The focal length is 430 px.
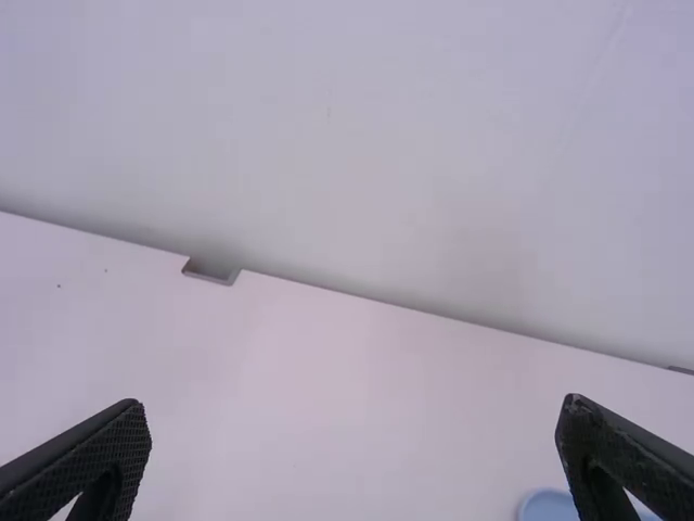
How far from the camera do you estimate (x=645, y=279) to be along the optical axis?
0.437 meters

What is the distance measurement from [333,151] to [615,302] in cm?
34.6

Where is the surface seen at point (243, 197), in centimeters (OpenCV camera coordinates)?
(-11.7, -7.6, 47.4)

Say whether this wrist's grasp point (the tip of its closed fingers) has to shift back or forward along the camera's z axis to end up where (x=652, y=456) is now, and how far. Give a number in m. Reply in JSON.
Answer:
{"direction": "back", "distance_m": 0.029}

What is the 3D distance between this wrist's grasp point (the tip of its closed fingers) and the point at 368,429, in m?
0.316

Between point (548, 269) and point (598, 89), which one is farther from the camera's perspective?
point (548, 269)

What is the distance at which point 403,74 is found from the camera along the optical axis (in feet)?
1.171

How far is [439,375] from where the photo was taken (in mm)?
442

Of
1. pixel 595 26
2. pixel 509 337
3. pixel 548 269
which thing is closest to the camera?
pixel 595 26

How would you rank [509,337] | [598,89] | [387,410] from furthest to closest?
[509,337] → [387,410] → [598,89]

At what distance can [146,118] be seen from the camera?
435mm

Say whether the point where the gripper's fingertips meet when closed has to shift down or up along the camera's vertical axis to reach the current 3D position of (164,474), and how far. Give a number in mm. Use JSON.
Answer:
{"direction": "down", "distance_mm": 132}

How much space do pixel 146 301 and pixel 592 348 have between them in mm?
523

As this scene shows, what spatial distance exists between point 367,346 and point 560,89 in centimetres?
29.8

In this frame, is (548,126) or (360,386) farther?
(360,386)

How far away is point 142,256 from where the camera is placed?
51.1 centimetres

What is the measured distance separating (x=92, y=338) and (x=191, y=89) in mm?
262

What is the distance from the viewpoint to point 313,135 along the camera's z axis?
1.343ft

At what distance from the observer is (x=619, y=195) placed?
38.6cm

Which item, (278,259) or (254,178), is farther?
(278,259)

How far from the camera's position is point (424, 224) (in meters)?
0.449

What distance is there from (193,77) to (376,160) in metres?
0.189

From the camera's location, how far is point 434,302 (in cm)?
51.7

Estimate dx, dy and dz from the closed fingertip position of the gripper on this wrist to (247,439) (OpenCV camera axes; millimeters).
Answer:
(-88, 115, 272)

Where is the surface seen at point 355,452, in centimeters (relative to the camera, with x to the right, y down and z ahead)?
(0.6, 16.3, 37.2)

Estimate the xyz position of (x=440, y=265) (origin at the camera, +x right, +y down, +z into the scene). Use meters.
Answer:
(0.104, 0.000, 0.478)

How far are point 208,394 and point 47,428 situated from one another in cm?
13.0
